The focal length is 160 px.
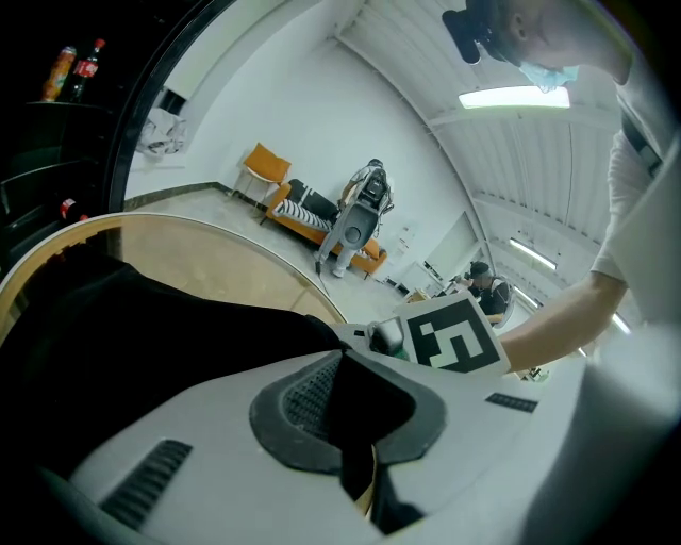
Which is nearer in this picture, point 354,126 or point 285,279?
point 285,279

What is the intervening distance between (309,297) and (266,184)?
2220mm

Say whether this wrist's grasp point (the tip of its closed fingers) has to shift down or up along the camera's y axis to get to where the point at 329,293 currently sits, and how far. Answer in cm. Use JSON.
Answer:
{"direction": "down", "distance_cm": 16.9}

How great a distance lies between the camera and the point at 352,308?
4.977 feet

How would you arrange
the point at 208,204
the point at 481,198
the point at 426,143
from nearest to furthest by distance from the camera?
the point at 208,204 → the point at 426,143 → the point at 481,198

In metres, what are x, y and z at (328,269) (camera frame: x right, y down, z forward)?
(-0.153, 0.006, 1.920)

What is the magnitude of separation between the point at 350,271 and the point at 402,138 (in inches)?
93.15

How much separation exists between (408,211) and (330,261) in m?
1.809

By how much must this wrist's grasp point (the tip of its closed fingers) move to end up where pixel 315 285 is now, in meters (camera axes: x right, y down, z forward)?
(-0.076, -0.009, 0.315)

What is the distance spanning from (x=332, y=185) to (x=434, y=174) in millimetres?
2007

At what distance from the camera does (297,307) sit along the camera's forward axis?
0.424m

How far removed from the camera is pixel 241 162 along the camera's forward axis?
5.550 ft

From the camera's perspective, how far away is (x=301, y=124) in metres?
1.688

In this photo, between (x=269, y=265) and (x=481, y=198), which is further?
(x=481, y=198)

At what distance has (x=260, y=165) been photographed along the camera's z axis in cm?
163.8

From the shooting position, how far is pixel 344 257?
1.836 meters

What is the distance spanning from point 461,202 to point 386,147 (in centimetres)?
228.7

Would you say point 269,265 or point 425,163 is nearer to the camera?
point 269,265

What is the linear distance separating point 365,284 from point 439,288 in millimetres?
2300

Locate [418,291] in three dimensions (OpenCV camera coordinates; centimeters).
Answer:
(101.6, 28.6, 196.2)

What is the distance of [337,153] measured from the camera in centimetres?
202.8

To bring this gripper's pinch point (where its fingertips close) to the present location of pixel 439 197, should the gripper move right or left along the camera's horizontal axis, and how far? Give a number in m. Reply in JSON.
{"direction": "right", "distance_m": 2.018}

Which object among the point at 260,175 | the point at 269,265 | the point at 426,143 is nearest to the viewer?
the point at 269,265

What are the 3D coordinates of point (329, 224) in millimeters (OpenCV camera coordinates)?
(-154, -604, 2080)

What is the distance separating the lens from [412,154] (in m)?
2.265

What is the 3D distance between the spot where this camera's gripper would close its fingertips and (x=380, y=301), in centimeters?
216.1

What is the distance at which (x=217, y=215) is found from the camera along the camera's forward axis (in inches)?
49.04
